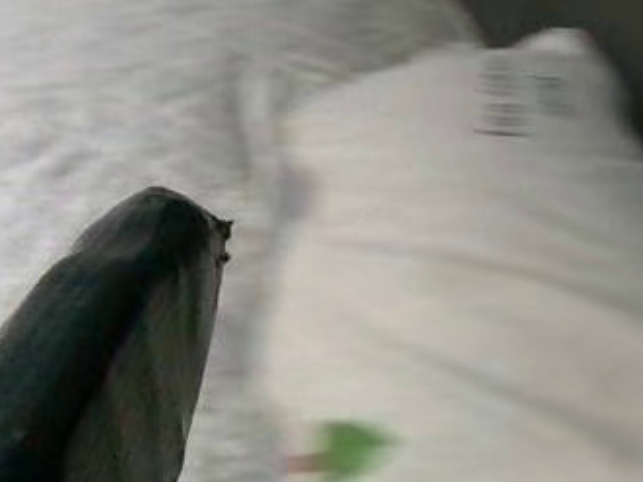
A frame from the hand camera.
depth of the point at (x=517, y=323)
Answer in cm.
=> 38.0
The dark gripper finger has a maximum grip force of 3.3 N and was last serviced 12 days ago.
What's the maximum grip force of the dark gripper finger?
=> Its maximum grip force is 3.3 N.
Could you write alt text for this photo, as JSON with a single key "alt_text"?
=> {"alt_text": "Blurry close-up of a dark gripper finger over pale, creased material with a small green patch"}
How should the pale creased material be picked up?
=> Gently pinch a loose fold or edge.
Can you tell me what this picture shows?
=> It is a blurry close-up of pale, creased, fabric-like material with faint dark printed lines near the top right and a green patch near the bottom, with a dark gripper finger reaching in from the lower left.
i need the depth for the point at (x=507, y=325)
Answer in cm.
=> 38.1
Work out how far the point at (x=492, y=236) is from the camera's viewpoint. Answer in cm.
=> 42.9
